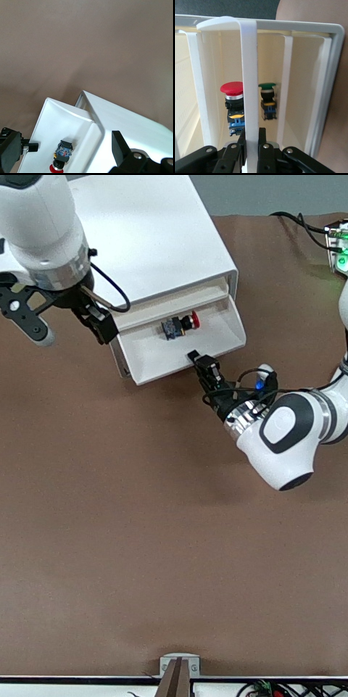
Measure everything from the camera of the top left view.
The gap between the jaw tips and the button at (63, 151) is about 10 in.
